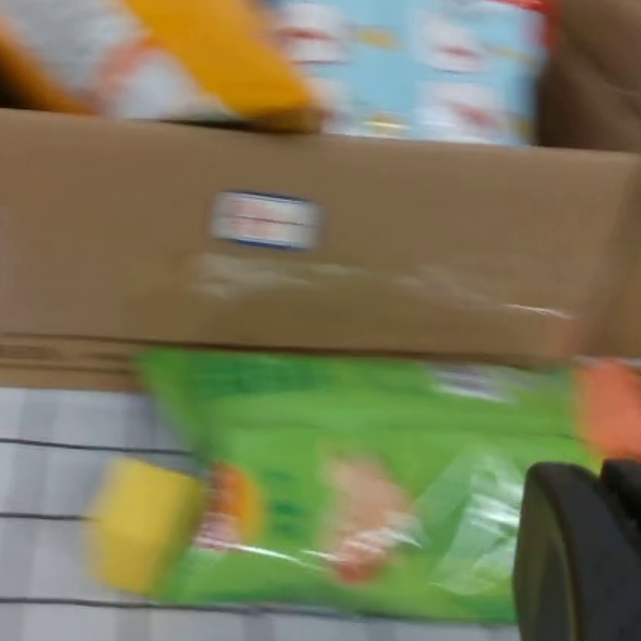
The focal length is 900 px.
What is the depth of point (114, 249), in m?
0.38
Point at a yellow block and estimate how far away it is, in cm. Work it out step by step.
Position in the image: (144, 515)
Opposite edges: (111, 584), (164, 470)
Apparent size = √((164 − 111)² + (584 − 470)²) = 126 px
Real size ≈ 4.9 cm
Distance from the camera = focal length × real size ÷ apparent size = 900 × 4.9 ÷ 126 = 35.0 cm
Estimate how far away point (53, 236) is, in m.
0.38
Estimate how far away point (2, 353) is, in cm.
42.3
